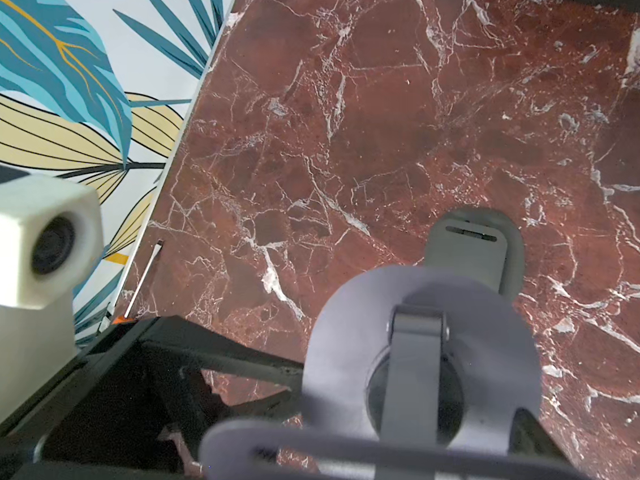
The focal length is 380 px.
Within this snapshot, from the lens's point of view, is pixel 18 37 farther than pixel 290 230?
Yes

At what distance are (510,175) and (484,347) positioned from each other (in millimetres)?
207

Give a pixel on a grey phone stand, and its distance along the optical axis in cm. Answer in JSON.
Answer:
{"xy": [419, 342], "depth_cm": 11.7}

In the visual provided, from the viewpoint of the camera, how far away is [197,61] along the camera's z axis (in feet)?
1.939

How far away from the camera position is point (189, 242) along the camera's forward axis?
50.3 cm

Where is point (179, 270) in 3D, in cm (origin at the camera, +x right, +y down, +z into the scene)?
(-16.4, 3.3, 50.7)

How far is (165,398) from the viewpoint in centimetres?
19.4

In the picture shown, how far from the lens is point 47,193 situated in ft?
0.434

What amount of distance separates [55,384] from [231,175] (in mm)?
328

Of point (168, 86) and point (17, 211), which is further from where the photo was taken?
point (168, 86)

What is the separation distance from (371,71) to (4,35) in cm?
37.8

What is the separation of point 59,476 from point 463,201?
280 mm

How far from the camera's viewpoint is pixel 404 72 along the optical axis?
1.158 feet

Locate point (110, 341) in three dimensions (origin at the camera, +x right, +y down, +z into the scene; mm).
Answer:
(-91, 41, 194)

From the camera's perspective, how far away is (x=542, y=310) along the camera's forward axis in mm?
266

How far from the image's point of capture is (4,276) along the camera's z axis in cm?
12.5

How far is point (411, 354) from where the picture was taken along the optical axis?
116mm

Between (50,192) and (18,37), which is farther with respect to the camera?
(18,37)
